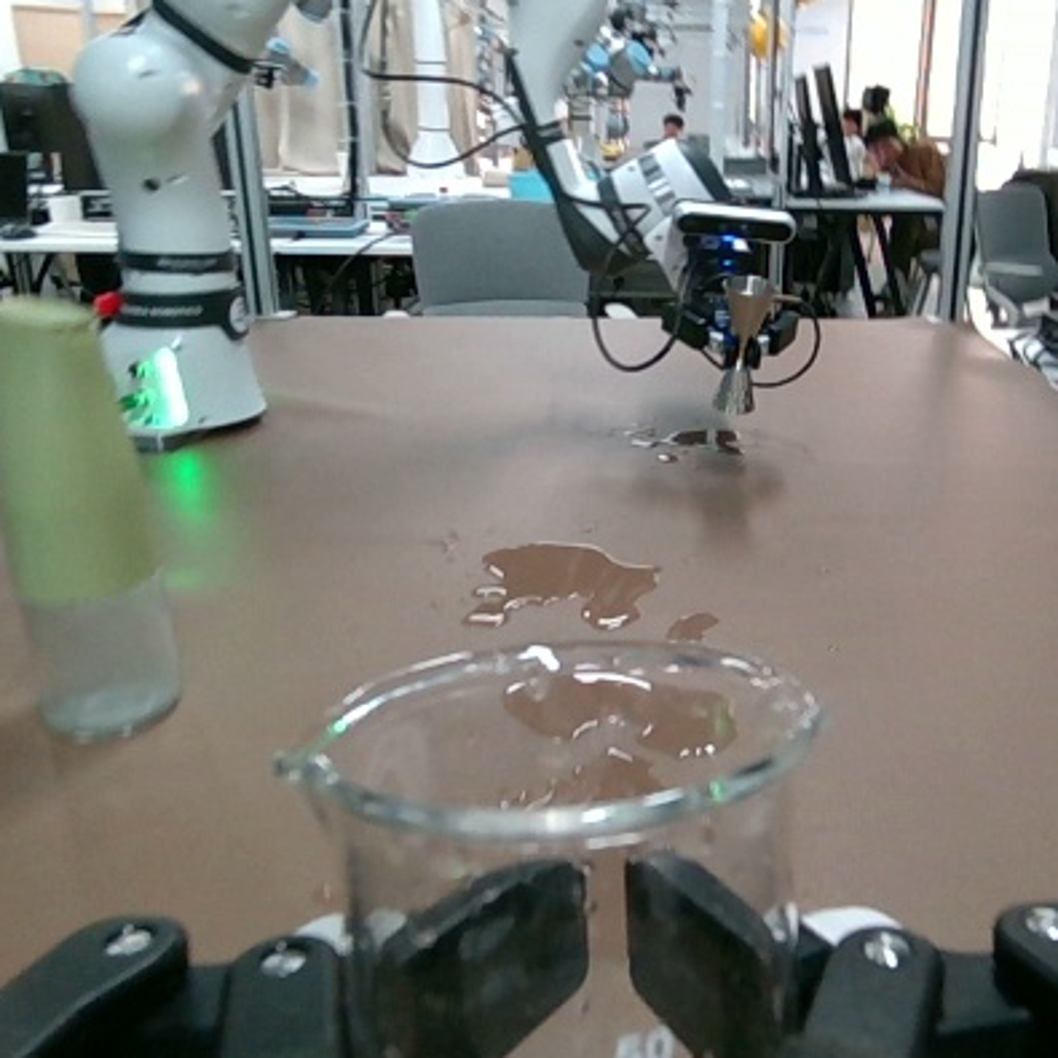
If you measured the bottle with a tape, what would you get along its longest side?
about 9.4 in

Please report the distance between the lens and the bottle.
about 21.0 in

